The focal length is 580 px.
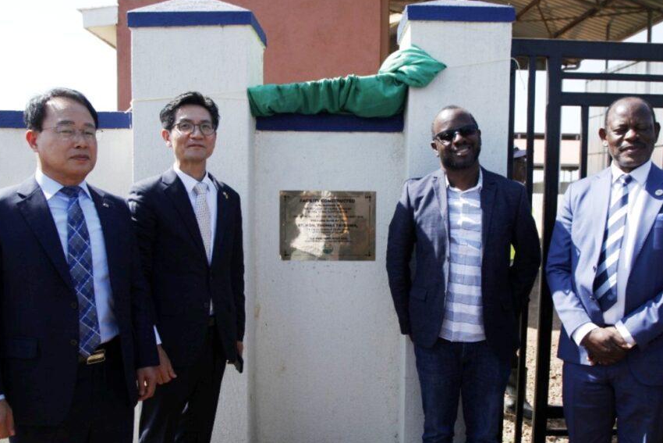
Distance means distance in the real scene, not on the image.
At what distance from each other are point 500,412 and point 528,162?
1379 mm

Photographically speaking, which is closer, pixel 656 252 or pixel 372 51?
pixel 656 252

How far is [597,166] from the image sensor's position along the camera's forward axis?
548 inches

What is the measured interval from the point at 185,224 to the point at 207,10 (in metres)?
1.31

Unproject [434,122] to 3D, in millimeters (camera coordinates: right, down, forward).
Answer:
(515, -497, 2909)

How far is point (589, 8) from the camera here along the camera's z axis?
12.7m

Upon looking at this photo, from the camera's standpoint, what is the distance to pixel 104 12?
8311 mm

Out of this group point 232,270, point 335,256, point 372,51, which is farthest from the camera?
point 372,51

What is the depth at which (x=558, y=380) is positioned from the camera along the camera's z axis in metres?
5.35

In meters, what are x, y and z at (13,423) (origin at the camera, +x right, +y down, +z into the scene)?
(-1.11, 0.70, 2.06)

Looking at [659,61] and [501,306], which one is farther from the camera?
[659,61]

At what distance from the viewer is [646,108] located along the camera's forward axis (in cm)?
264

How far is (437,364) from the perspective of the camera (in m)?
2.86

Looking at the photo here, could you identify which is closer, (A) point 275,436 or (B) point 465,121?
(B) point 465,121

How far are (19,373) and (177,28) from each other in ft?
6.51

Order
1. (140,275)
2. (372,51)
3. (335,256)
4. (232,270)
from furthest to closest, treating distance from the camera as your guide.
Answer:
(372,51) → (335,256) → (232,270) → (140,275)

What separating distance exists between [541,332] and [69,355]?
2498mm

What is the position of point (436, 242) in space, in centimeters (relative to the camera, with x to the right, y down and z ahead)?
(51, 10, 284)

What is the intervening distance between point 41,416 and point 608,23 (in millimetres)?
14764

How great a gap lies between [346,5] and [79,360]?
667cm

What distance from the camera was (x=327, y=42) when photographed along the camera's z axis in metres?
7.89

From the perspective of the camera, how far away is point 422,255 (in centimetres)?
289

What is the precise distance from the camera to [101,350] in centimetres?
225
